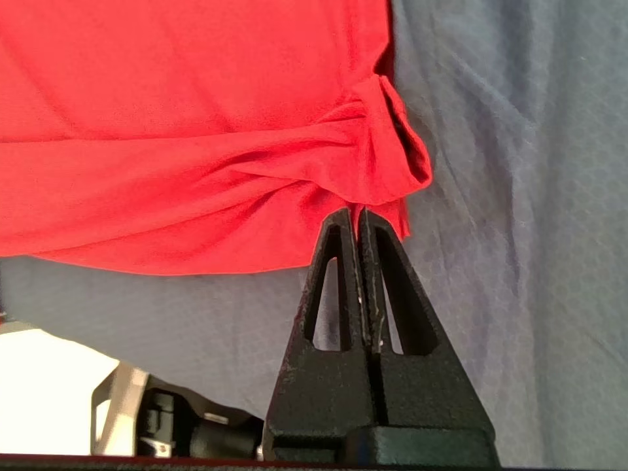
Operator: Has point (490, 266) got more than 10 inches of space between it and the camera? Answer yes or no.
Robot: No.
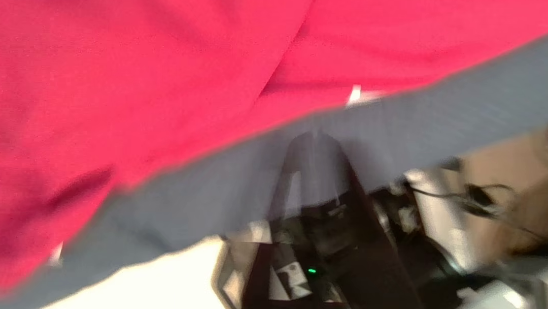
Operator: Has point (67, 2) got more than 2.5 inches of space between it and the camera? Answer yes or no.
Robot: Yes.
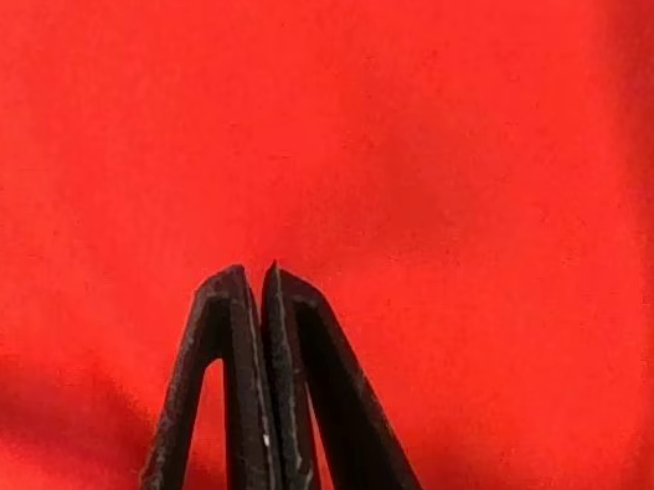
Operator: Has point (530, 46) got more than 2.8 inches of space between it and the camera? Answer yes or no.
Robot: Yes.
